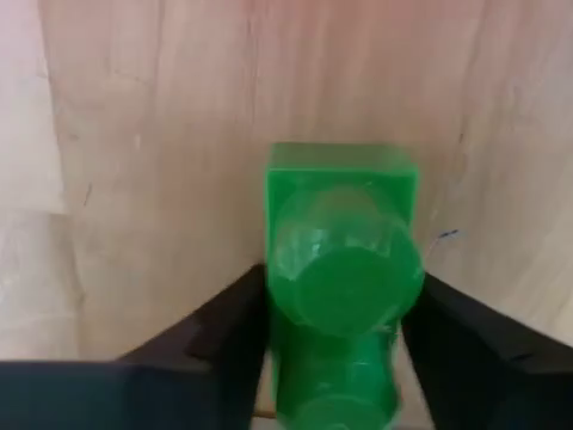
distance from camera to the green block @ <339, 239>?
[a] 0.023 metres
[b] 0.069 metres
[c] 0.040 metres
[b]

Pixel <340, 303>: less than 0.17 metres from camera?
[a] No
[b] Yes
[b]

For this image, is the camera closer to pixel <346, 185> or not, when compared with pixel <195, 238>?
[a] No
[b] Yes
[b]

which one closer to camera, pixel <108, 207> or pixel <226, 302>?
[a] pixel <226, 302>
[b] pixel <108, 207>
[a]

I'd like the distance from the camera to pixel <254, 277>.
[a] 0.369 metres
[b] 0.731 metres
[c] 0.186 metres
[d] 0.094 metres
[d]

